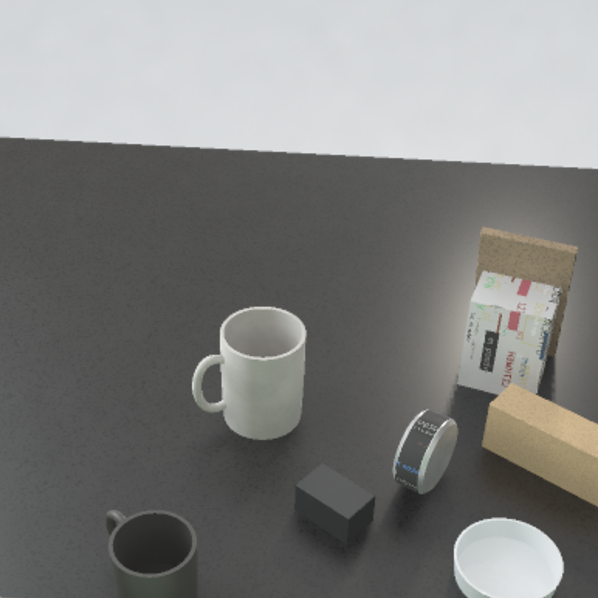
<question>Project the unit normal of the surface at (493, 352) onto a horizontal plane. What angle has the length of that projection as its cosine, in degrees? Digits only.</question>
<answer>0</answer>
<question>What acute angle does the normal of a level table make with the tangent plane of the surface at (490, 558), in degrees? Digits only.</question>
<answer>90</answer>
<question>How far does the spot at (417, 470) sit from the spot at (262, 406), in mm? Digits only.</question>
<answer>186</answer>
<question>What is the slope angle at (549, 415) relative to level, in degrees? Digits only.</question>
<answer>0</answer>
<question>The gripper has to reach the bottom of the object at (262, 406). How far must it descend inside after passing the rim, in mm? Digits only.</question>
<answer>115</answer>
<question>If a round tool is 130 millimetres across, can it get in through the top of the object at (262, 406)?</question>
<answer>no</answer>
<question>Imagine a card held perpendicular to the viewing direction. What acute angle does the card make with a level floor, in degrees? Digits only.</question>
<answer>53</answer>
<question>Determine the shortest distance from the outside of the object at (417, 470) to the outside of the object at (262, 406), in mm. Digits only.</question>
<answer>137</answer>
